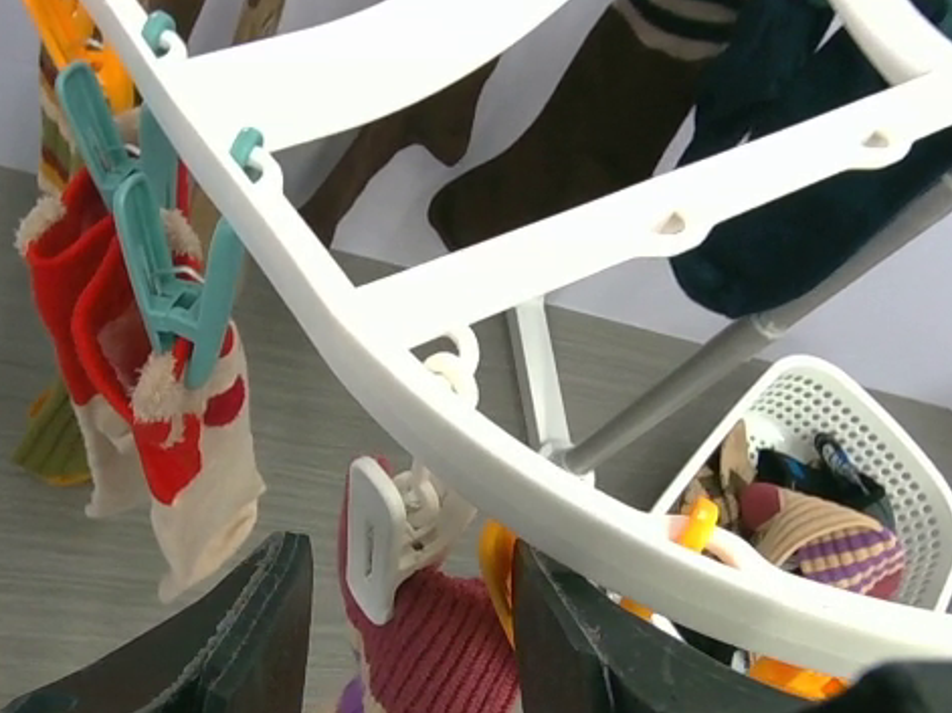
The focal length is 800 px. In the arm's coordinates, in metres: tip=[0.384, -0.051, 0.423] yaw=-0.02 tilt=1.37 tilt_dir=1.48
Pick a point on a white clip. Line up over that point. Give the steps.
White clip: at (383, 542)
Where the gripper would land: (411, 551)
Offset right in the image: about -0.002 m
Offset up in the image: about 0.007 m
Image right, in the arm's axes = (cos(yaw), sin(yaw)) = (cos(-0.02), sin(-0.02)) = (1.000, -0.020)
Image up, in the arm's axes = (-sin(yaw), cos(yaw)) = (0.020, 1.000)
Move = offset right * image right + offset up * image up = -0.002 * (1.000, -0.020) + 0.007 * (0.020, 1.000) = (-0.002, 0.007) m
New position = tip + move = (0.384, -0.051) + (-0.002, 0.007) = (0.382, -0.044) m
Distance to move = sqrt((-0.002)^2 + 0.007^2) = 0.007 m
Lined up to begin with (within 0.02 m)? 0.007 < 0.02, so yes
